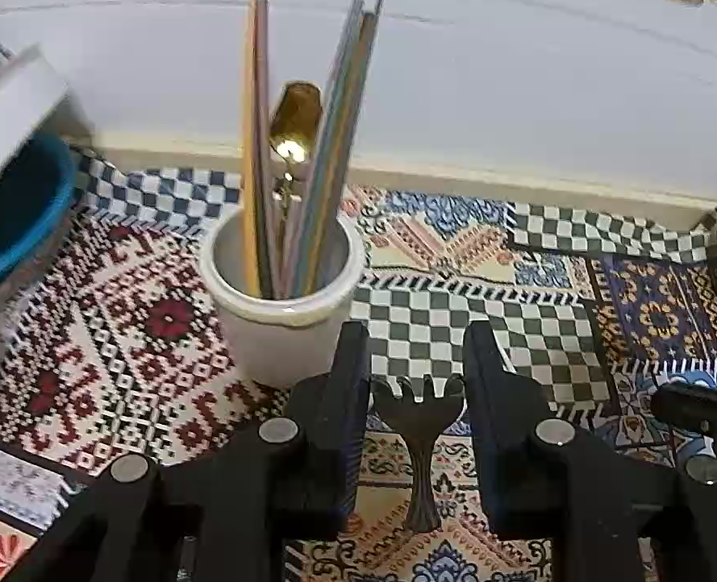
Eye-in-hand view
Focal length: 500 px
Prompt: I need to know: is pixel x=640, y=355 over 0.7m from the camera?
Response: no

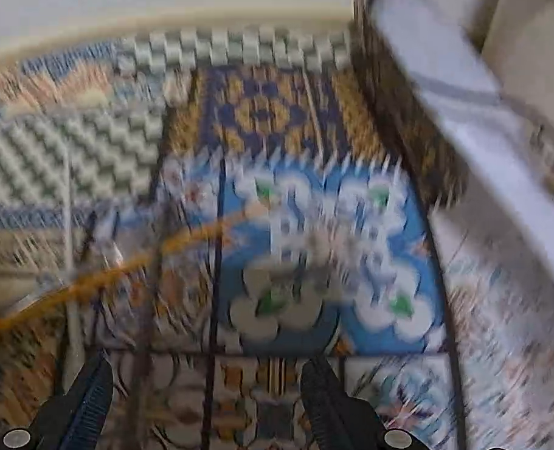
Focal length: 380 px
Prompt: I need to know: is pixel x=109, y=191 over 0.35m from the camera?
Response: no

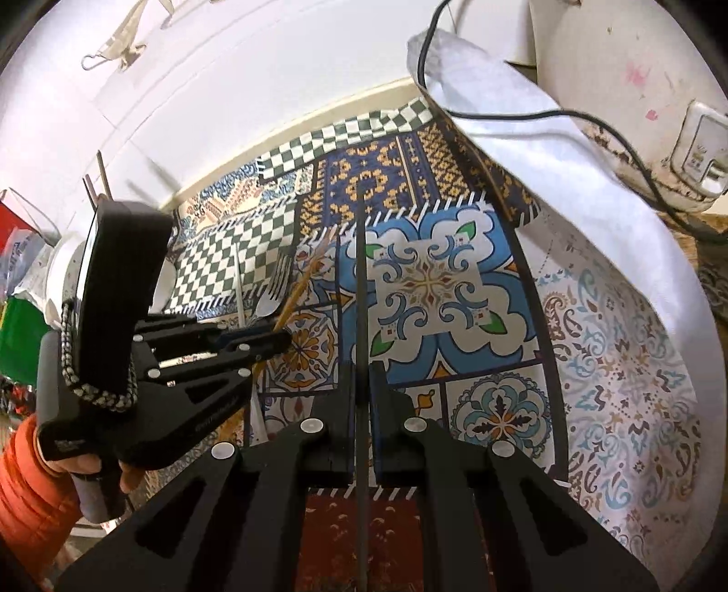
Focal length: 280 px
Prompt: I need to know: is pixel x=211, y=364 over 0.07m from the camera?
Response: yes

